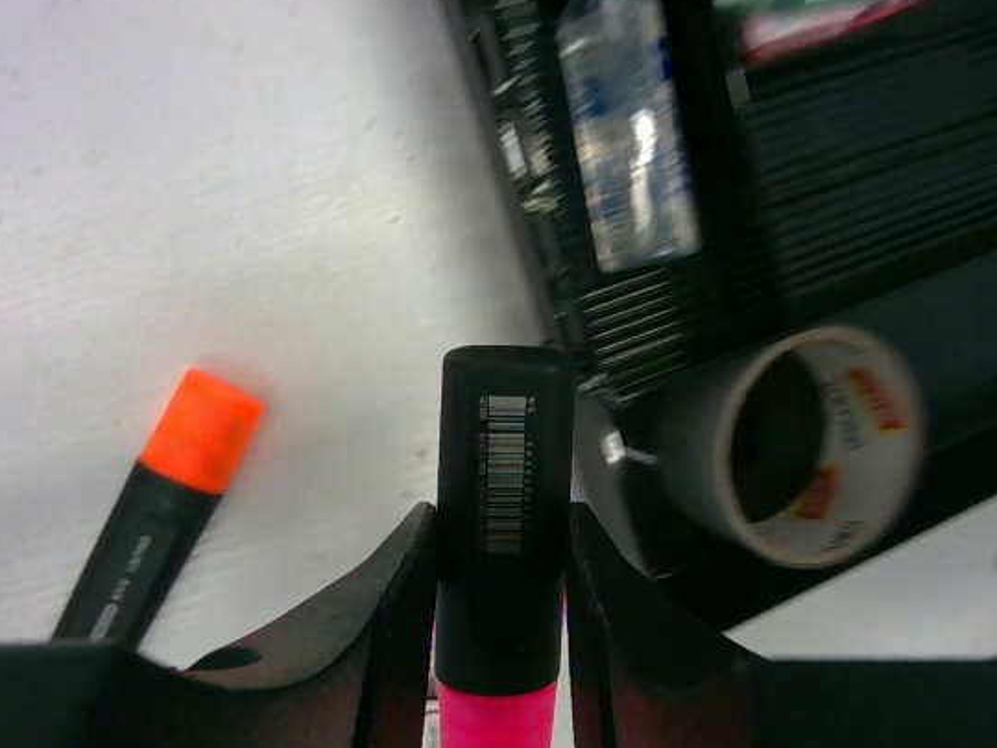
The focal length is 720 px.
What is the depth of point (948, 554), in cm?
33.1
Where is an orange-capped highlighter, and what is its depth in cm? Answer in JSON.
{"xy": [181, 475], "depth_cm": 21.9}
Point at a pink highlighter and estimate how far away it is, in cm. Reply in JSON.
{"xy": [506, 449], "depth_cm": 13.1}
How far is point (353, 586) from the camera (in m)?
0.100
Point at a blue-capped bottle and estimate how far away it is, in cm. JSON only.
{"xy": [612, 37], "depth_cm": 22.3}
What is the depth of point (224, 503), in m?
0.239
